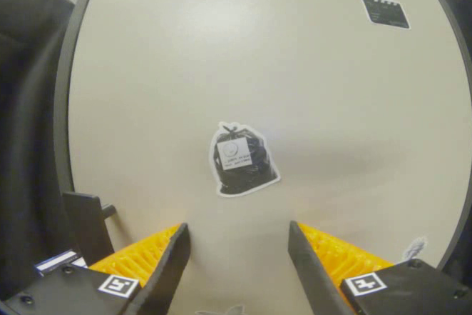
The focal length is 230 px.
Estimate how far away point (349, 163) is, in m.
0.14
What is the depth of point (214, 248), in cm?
14.2
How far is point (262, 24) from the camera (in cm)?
14.6
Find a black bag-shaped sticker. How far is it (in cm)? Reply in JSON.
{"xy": [244, 168], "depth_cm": 14.2}
